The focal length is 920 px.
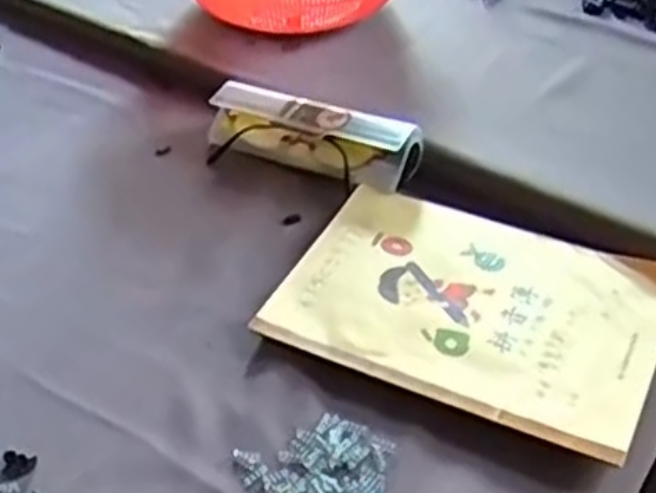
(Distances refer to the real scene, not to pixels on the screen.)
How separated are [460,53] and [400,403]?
351 millimetres

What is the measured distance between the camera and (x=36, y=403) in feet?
1.615

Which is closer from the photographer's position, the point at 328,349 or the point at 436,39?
the point at 328,349

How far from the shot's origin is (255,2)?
73.3 cm

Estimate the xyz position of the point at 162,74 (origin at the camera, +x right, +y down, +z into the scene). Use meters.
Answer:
(-0.134, -0.140, 0.740)

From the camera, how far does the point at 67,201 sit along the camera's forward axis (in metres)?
0.613

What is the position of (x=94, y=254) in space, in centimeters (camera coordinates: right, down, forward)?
(-14.6, 0.5, 57.8)

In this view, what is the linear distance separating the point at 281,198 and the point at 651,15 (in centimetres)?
37.9

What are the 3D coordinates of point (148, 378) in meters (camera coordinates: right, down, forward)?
(-0.098, 0.072, 0.506)

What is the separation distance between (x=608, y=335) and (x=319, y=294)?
6.44 inches

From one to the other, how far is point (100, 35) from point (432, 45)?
287mm

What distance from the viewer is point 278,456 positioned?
465mm

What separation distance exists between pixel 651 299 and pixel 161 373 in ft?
0.917

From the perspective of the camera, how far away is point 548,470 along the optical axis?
0.451 metres

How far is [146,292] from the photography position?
0.553 m

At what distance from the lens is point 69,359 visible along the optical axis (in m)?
0.517

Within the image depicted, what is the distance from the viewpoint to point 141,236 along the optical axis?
59.0 centimetres

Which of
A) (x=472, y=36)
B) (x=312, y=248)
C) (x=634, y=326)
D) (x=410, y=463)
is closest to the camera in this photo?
(x=410, y=463)

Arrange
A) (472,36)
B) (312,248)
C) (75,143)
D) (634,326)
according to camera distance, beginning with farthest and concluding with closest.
(472,36), (75,143), (312,248), (634,326)

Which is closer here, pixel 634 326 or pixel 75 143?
pixel 634 326

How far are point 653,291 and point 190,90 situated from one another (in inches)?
15.14

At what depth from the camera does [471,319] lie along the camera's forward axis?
0.519 metres
